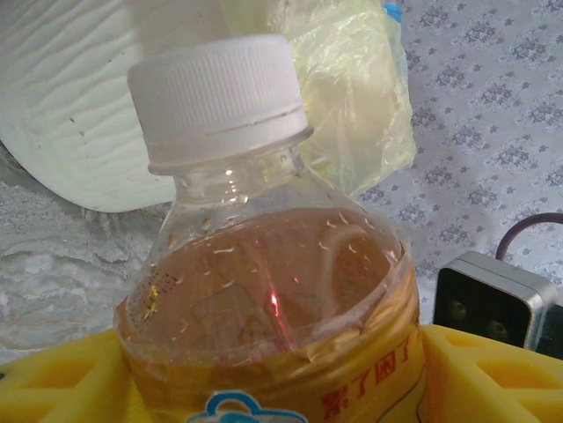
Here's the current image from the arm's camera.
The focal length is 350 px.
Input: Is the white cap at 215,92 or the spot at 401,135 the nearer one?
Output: The white cap at 215,92.
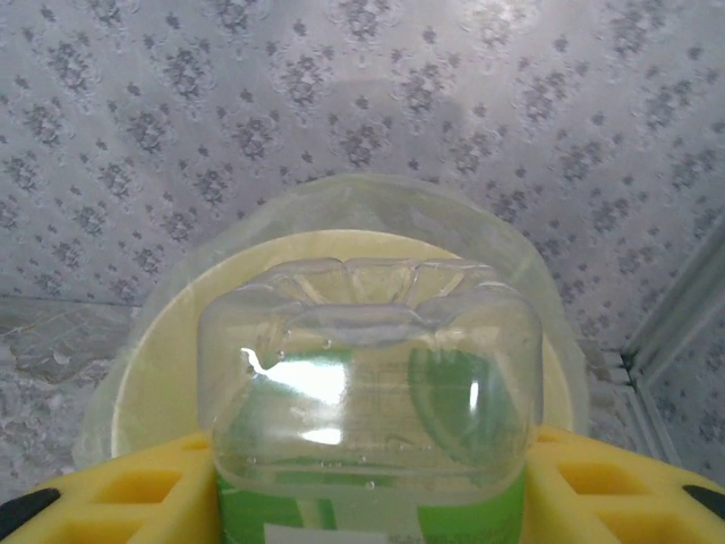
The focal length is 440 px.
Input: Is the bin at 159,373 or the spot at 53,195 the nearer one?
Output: The bin at 159,373.
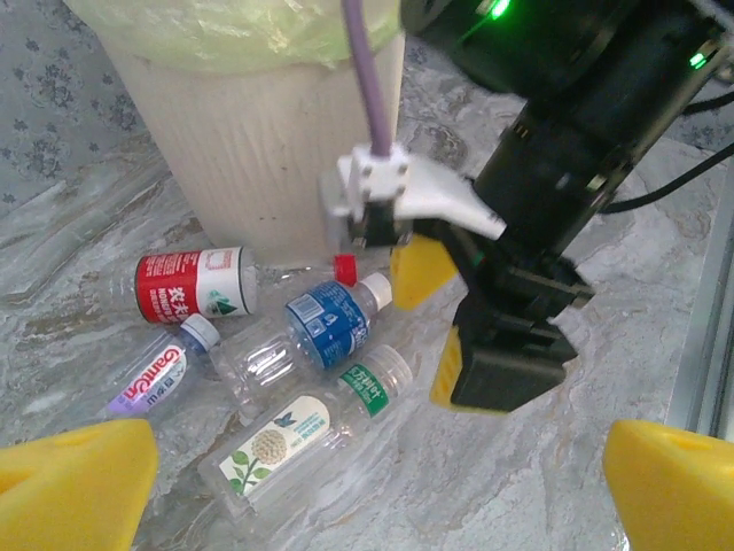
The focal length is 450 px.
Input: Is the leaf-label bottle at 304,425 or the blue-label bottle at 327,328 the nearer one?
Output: The leaf-label bottle.
